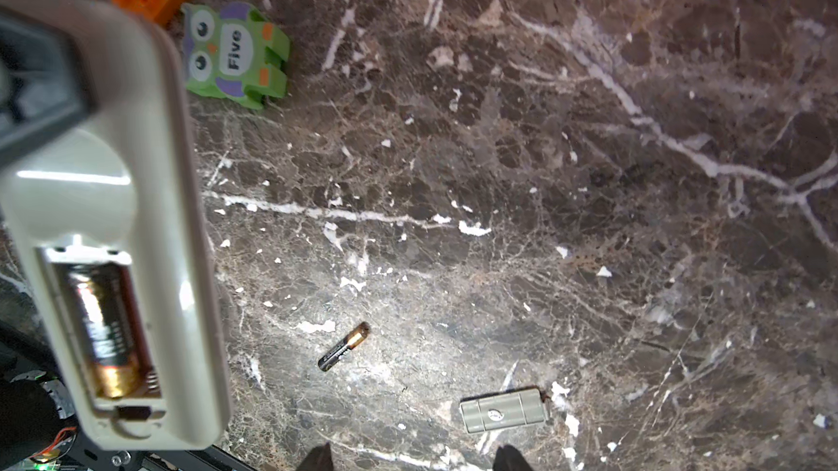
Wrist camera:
If this photo were flipped top to bottom, which half would the green owl block seen at <235, 48> appear in, left or right? Return JSON.
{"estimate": "left"}
After a quarter turn to the left, which edge would the green owl block seen at <235, 48> be closer to, the bottom or top? Return JSON.
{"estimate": "bottom"}
If the battery seen at <100, 286> is the target, is a rightward correction in the camera view the wrong move? Return JSON.
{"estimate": "yes"}
Which sideways error, left or right from the camera's view, does the gripper have when the battery seen at <100, 286> is the reference? Return JSON.
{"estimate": "right"}
A scanner reads this picture one horizontal line at a time, beginning with the top line. Which of the battery seen at <100, 286> or the green owl block seen at <235, 48> does it reach first? Return JSON.
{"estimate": "the green owl block"}
